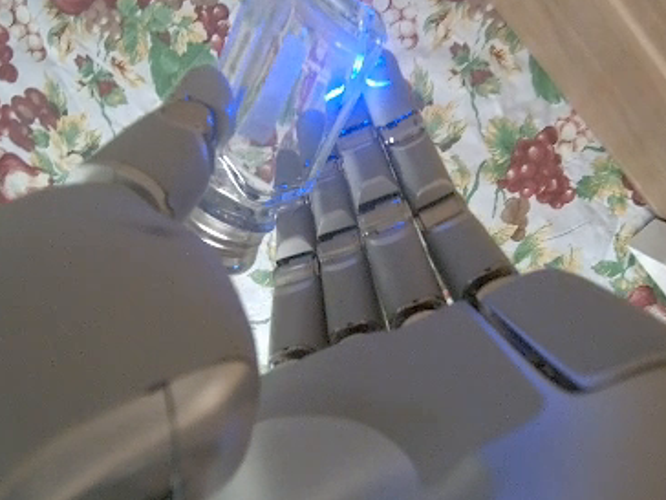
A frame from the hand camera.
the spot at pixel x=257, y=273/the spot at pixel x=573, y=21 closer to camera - the spot at pixel x=573, y=21
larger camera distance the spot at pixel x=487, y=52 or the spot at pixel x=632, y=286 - the spot at pixel x=632, y=286
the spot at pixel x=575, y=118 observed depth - 455 mm
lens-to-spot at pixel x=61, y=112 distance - 482 mm
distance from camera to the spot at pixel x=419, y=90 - 449 mm
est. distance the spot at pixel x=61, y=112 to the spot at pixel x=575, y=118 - 595 mm
